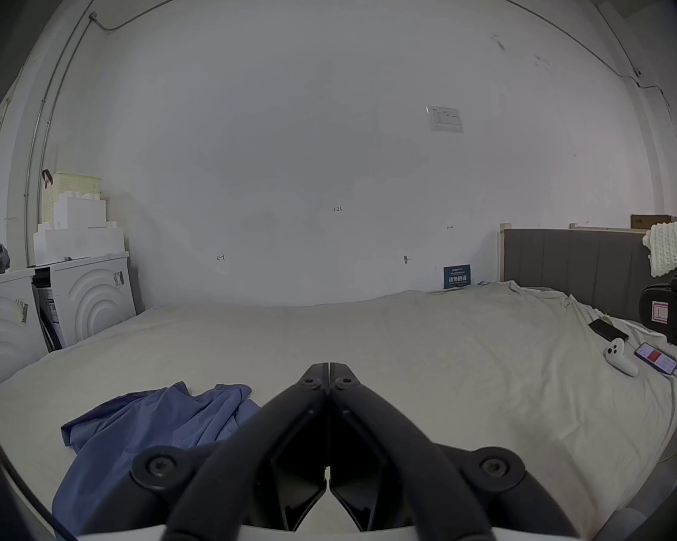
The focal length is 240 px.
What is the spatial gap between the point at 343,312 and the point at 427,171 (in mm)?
861

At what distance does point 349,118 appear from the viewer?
44.36 inches

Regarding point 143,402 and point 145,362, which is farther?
point 145,362

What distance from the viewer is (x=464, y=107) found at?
1.133m

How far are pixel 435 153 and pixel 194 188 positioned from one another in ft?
4.423

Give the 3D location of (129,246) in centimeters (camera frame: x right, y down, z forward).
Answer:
(-131.5, -13.7, 115.9)

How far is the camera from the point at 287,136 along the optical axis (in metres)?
1.128

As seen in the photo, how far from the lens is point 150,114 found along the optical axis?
40.60 inches

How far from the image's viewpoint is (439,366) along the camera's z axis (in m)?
0.539

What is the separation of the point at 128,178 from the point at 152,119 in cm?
40.9

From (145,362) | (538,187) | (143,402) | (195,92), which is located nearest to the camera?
(143,402)

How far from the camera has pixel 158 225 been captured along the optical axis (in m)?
1.155

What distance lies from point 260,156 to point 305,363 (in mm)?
1039

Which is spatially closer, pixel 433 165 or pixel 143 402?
pixel 143 402

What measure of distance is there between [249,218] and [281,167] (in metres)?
0.312

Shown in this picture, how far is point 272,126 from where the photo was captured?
1113 mm

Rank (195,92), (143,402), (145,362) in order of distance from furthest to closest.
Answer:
(195,92), (145,362), (143,402)

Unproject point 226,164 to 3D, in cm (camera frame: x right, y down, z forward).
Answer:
(-59.5, -56.6, 113.1)

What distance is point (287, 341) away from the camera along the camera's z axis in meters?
0.747

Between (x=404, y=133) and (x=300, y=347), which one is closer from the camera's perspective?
(x=300, y=347)

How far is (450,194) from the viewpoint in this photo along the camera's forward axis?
1.212m

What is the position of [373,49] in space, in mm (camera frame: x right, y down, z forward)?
(229, -1320, 1050)

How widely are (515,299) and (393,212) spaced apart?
72.2cm
